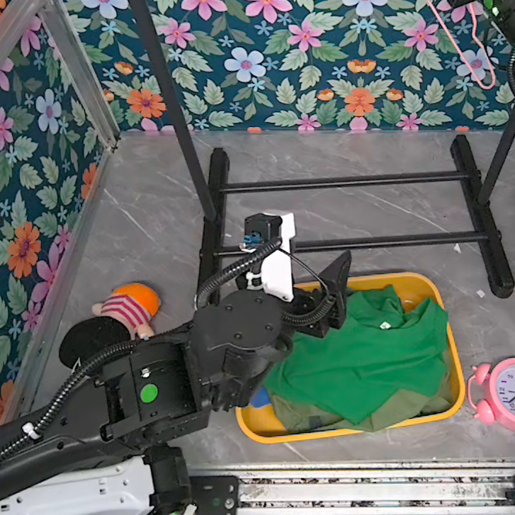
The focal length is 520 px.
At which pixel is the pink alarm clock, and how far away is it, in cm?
(503, 394), 83.1 cm
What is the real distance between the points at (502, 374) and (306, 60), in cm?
71.6
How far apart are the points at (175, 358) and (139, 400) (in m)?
0.045
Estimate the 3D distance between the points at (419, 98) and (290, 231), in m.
0.738
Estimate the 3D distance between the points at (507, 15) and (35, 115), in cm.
87.3
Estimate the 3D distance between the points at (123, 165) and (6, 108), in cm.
30.5
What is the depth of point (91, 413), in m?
0.442
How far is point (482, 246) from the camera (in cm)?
101.2
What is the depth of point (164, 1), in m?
1.000
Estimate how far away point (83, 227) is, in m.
1.123
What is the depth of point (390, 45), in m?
1.091
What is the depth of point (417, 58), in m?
1.113
